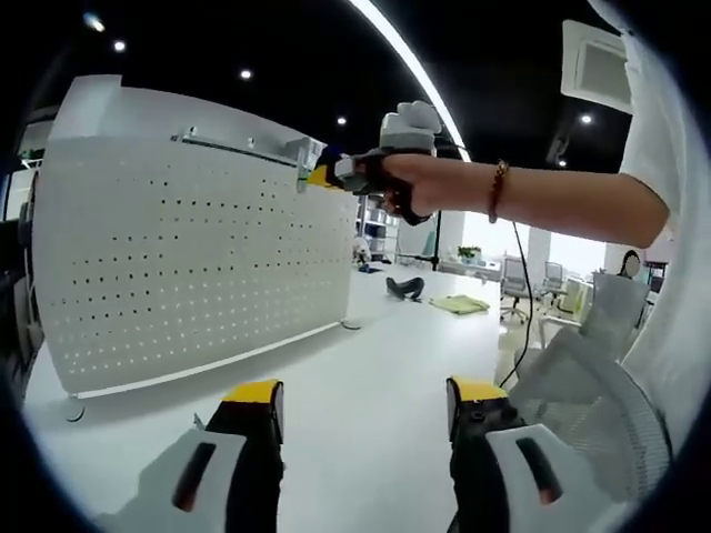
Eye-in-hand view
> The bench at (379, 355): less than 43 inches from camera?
yep
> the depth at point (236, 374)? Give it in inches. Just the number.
13.4
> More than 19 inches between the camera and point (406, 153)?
nope
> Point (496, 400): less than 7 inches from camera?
yep
